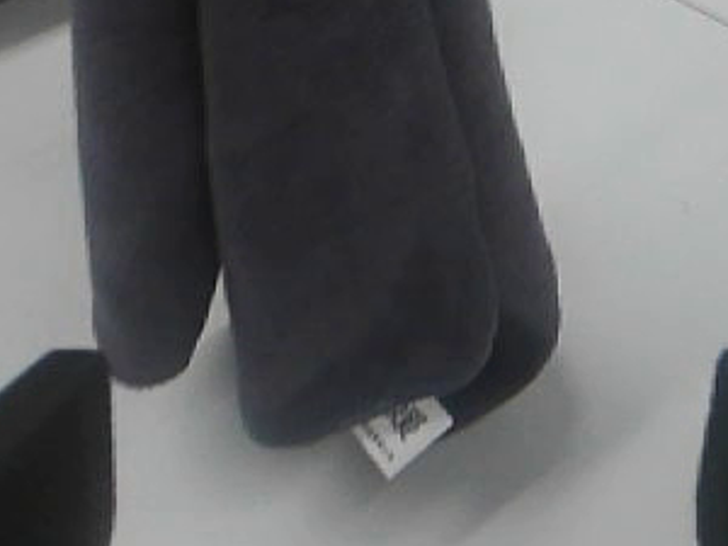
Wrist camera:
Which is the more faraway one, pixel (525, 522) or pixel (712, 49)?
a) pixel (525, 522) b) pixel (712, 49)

b

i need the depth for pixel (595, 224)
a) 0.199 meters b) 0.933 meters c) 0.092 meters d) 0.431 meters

d

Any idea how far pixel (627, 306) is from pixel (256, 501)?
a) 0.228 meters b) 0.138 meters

b

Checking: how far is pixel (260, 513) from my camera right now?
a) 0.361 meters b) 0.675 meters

a

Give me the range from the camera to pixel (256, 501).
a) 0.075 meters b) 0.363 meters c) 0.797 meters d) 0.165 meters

b

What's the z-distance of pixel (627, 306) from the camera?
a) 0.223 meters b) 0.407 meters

b

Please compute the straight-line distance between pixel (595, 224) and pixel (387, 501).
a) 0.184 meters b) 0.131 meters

b

